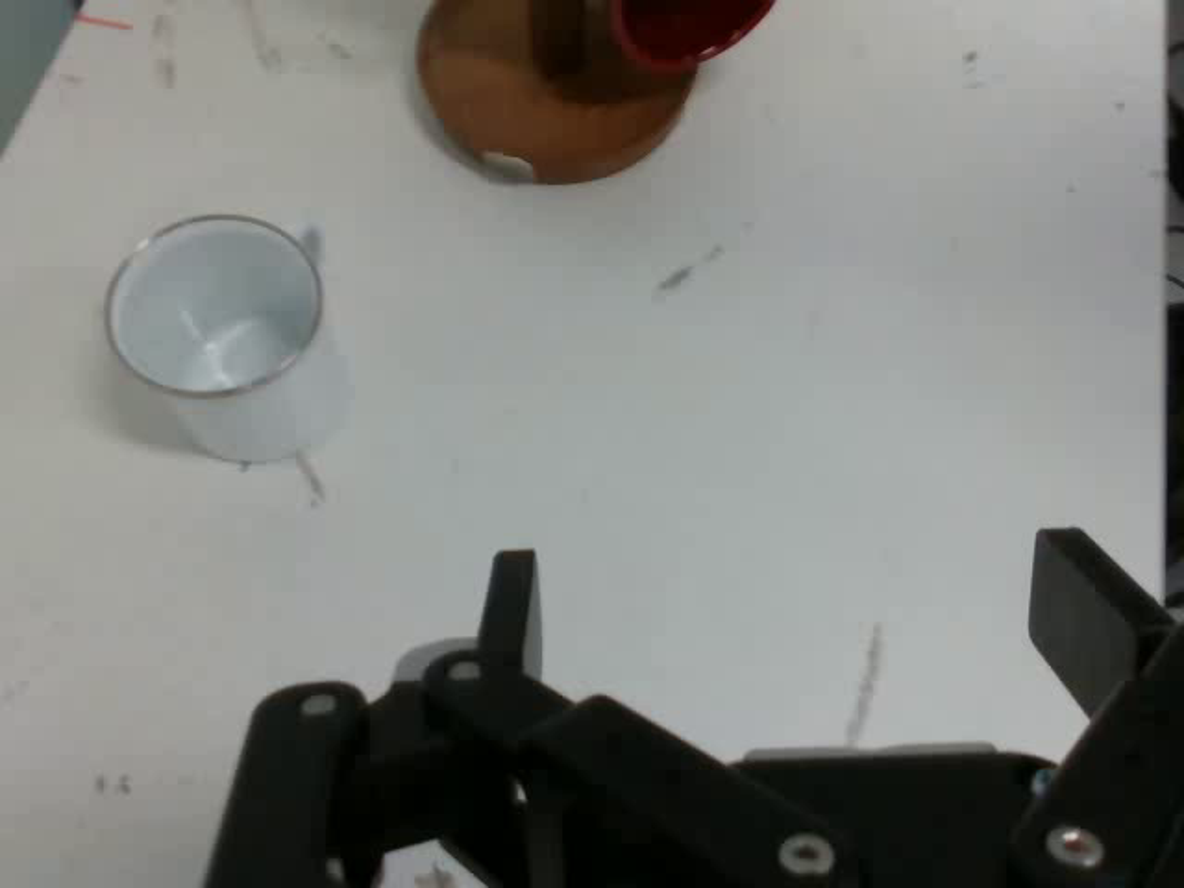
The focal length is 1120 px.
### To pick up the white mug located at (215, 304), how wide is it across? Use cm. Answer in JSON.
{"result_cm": 8}

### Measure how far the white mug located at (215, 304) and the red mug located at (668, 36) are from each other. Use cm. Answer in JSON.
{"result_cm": 25}

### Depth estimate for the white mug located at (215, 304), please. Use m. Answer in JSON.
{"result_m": 0.49}

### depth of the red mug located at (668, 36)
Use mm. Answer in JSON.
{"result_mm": 554}

